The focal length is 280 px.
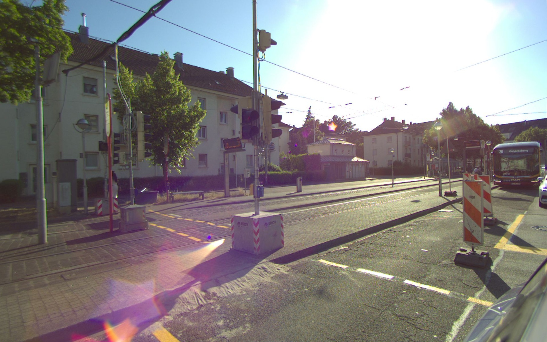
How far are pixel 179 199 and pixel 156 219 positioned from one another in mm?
5140

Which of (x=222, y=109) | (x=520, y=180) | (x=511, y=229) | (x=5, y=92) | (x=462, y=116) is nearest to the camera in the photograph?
(x=511, y=229)

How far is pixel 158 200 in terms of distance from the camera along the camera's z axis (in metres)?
14.6

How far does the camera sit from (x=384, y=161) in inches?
2839

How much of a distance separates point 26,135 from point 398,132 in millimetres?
69685

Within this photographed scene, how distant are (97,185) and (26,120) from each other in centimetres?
719

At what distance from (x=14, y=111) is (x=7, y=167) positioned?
3.75 meters

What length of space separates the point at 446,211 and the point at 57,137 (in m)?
25.7

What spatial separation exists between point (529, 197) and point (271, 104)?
1465cm

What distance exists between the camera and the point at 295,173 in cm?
3334

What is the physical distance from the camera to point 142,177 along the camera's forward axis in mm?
21376

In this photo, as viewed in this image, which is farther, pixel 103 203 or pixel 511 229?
pixel 103 203

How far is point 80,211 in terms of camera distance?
11299 mm

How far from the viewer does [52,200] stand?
41.0 feet

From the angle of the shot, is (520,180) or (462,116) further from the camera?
(462,116)

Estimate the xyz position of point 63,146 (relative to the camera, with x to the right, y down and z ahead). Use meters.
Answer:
(-15.69, -1.55, 21.46)

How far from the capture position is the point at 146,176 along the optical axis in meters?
21.8

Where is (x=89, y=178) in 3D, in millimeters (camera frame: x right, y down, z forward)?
(-13289, 757, 20858)

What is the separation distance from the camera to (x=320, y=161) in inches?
1633

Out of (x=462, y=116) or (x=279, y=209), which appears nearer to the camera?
(x=279, y=209)

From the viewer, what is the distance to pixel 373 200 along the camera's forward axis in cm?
1369

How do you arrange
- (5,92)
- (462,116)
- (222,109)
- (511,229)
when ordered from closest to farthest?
(511,229) < (5,92) < (222,109) < (462,116)

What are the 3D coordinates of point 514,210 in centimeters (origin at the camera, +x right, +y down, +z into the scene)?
(831, 141, 962)
